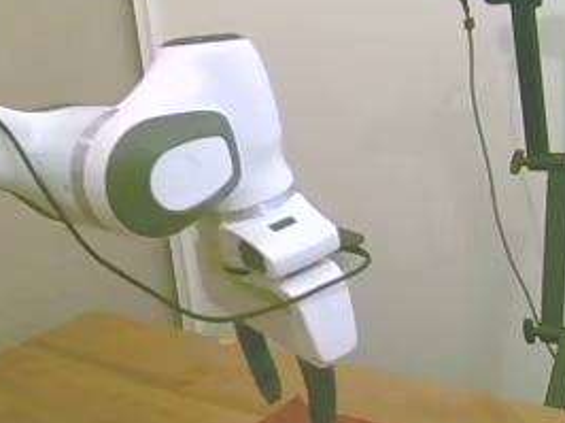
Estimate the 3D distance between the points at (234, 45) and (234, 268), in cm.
18.2
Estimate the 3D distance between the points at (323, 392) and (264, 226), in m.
0.155
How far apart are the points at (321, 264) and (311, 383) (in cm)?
11.5
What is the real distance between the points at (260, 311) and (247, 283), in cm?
2.6
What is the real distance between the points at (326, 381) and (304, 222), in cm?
14.2
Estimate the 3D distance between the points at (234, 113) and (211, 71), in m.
0.036
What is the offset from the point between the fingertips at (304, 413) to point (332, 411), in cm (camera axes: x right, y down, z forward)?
1.8, -1.4, -5.2
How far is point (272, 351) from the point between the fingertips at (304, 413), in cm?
6.3
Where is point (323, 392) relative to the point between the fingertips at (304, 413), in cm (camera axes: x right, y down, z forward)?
0.9, -3.3, -6.6
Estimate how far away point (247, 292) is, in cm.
71.3
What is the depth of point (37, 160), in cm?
64.3
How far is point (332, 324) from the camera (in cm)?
62.2
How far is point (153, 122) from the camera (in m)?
0.573
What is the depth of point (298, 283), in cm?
61.5
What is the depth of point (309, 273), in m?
0.621
